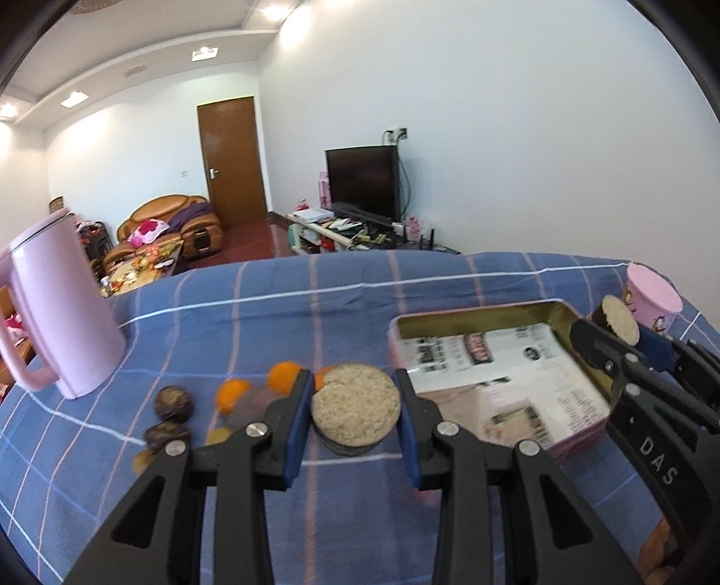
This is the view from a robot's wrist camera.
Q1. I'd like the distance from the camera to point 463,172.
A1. roughly 1139mm

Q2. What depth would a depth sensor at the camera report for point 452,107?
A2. roughly 1010mm

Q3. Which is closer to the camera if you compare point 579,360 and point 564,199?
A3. point 579,360

